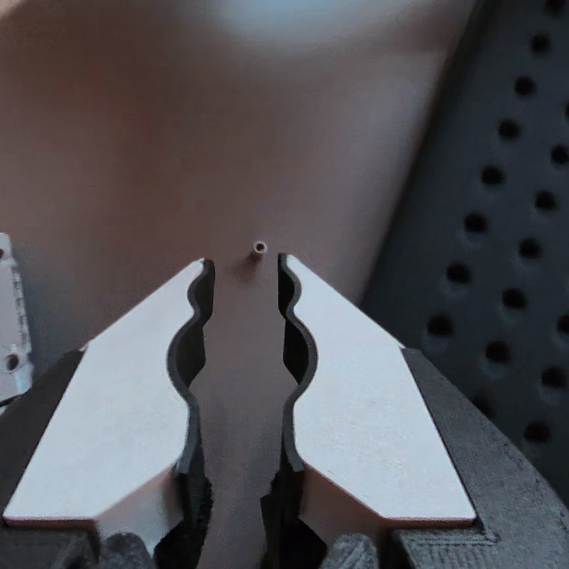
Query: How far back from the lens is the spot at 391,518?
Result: about 63mm
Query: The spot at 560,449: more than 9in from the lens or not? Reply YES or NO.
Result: NO
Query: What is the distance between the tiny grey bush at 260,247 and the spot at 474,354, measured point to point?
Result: about 91mm
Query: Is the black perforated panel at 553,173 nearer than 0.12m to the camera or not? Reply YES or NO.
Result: NO
